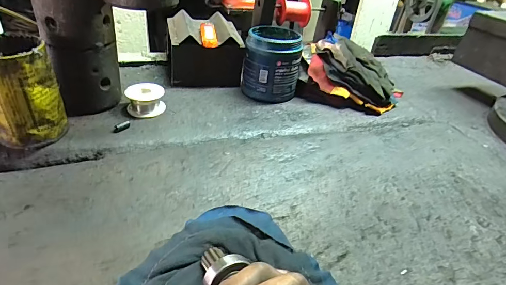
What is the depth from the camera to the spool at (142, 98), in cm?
46.9
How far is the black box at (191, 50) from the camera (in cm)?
57.2
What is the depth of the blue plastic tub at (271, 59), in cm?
54.2
